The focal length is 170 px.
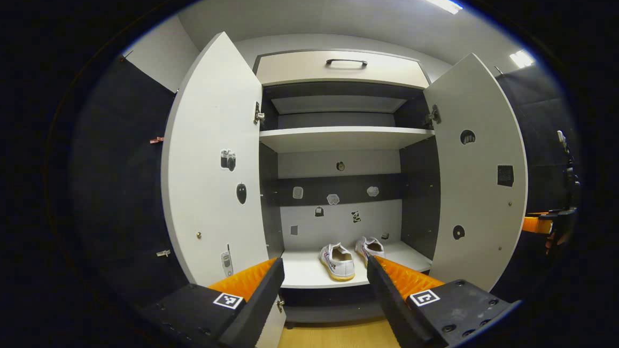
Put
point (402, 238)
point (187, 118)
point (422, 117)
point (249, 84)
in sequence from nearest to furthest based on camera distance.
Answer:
point (187, 118)
point (249, 84)
point (422, 117)
point (402, 238)

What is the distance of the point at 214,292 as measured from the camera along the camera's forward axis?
6.6cm

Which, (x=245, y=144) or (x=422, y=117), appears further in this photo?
(x=422, y=117)

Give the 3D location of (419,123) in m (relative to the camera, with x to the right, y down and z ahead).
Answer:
(0.344, -0.188, 0.439)

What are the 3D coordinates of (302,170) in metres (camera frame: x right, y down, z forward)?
(-0.027, -0.017, 0.678)

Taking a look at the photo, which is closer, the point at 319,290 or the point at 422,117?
the point at 422,117

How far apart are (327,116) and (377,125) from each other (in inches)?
8.28

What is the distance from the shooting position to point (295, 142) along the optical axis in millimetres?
511

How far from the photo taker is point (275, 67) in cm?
39.8

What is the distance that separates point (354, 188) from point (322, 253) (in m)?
0.312

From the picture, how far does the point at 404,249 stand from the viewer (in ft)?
1.685

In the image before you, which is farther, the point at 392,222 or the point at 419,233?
the point at 392,222

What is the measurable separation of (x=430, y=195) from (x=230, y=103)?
0.569 meters

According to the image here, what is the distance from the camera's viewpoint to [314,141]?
509 mm

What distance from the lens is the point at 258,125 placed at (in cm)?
38.8

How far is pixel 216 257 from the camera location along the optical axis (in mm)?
182

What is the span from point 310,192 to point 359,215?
22.7cm

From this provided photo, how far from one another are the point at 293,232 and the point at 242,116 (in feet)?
1.772

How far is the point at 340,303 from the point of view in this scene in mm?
437

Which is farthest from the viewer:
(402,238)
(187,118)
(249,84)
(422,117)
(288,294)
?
(402,238)

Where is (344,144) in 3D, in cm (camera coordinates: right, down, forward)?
(11.5, -11.3, 54.8)

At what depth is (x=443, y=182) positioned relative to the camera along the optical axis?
34.1 centimetres

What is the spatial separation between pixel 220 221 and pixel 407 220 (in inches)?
25.08
